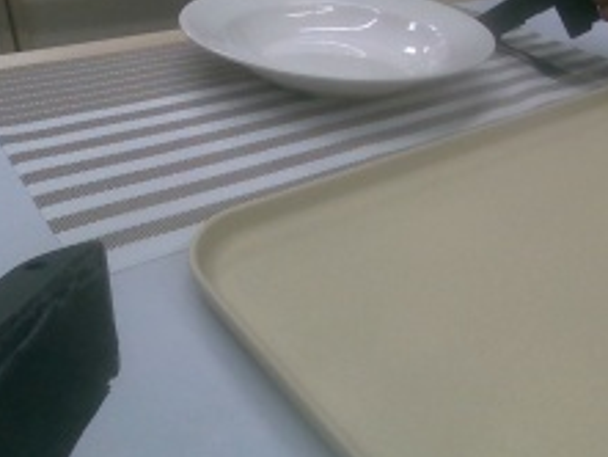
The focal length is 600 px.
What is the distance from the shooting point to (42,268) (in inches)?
3.23

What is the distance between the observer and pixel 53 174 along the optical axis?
0.296 m

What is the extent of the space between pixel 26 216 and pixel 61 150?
0.198 feet

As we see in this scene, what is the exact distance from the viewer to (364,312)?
8.74 inches

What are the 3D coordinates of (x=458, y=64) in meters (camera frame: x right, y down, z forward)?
(0.098, -0.104, 0.373)

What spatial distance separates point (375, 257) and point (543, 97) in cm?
23.5

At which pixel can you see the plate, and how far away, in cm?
[334,26], 47.1 cm

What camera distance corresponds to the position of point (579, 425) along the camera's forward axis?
0.183 meters

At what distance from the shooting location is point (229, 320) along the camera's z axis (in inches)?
7.97

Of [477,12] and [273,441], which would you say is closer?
[273,441]

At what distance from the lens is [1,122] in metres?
0.338

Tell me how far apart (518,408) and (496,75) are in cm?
31.6

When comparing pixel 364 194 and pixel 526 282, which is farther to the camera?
pixel 364 194

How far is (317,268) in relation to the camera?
242mm

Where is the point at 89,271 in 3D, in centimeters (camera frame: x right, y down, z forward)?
(-3.0, 0.6, 8.6)

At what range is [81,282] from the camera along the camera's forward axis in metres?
0.084

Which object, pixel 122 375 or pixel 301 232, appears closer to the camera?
pixel 122 375

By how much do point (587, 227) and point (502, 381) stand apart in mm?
115
